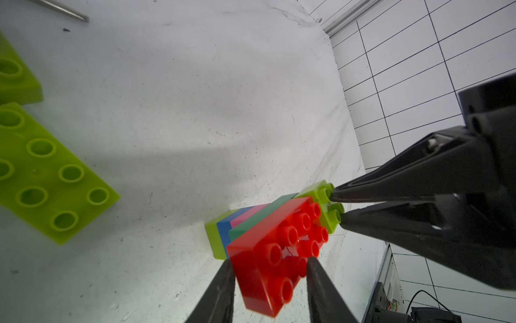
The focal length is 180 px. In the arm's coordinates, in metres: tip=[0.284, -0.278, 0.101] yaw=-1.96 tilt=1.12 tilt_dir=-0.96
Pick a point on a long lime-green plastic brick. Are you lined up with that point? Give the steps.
Long lime-green plastic brick: pixel (212, 230)
Spot straight below the gripper: (267, 265)
Error right in the picture ≈ 0.011 m, after correcting for the viewing angle (in raw pixels, the point is left of the landing spot)
Error up in the picture ≈ 0.018 m
Picture right, in the arm's axes = (cos(yaw), sin(yaw)) = (cos(-1.96), sin(-1.96)) = (-0.379, -0.925)
Picture up, in the arm's axes = (-sin(yaw), cos(yaw)) = (0.925, -0.379)
Move = error right × picture right + error up × picture up = 0.011 × (-0.379, -0.925) + 0.018 × (0.925, -0.379) = (0.012, -0.017) m
New position = tip + move = (0.284, -0.278) + (0.012, -0.017) = (0.296, -0.295) m
Distance to move = √(0.012² + (-0.017)²) = 0.021 m
Lined up (within 0.02 m)? 0.021 ≥ 0.02, so no
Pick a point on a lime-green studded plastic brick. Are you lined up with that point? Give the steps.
Lime-green studded plastic brick: pixel (52, 192)
Spot straight below the gripper: (267, 265)
Error right in the picture ≈ -0.086 m
Error up in the picture ≈ 0.033 m
Picture right, in the arm's axes = (cos(yaw), sin(yaw)) = (cos(-1.96), sin(-1.96)) = (-0.379, -0.925)
Picture up, in the arm's axes = (-sin(yaw), cos(yaw)) = (0.925, -0.379)
Move = error right × picture right + error up × picture up = -0.086 × (-0.379, -0.925) + 0.033 × (0.925, -0.379) = (0.063, 0.067) m
New position = tip + move = (0.284, -0.278) + (0.063, 0.067) = (0.347, -0.211) m
Distance to move = √(0.063² + 0.067²) = 0.092 m
Lined up (within 0.02 m)? 0.092 ≥ 0.02, so no
